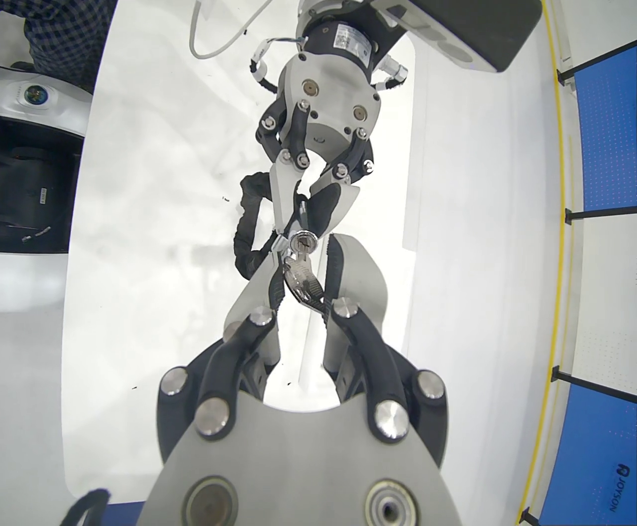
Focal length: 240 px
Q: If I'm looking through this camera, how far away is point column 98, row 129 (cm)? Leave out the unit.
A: 33.6
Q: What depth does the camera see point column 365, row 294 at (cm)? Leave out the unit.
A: 9.4
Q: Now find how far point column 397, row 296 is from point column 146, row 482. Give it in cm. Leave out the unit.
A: 56.3
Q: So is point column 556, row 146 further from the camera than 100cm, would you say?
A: yes
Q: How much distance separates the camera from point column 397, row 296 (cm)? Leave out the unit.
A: 50.0
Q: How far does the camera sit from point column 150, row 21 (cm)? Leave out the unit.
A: 35.0
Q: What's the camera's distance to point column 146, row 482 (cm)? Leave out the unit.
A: 36.3
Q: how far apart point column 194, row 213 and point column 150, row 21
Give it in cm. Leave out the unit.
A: 31.7
